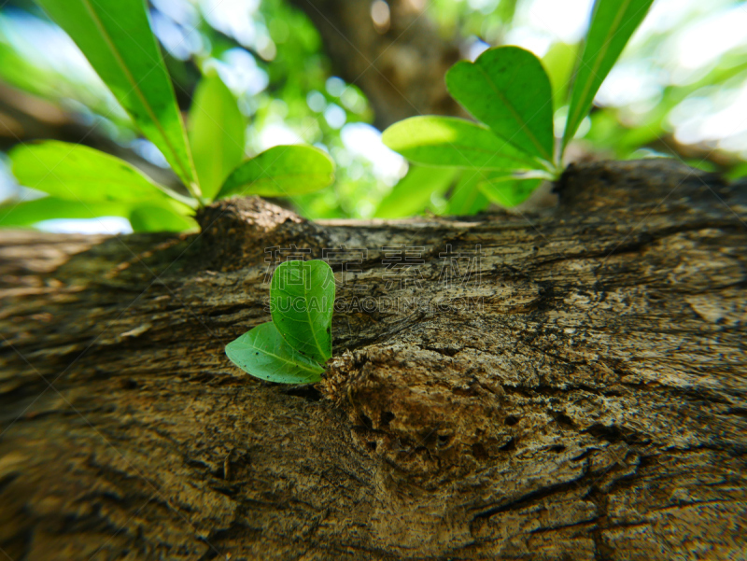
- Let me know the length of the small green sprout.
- 3.0 centimeters
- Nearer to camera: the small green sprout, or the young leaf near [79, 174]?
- the small green sprout
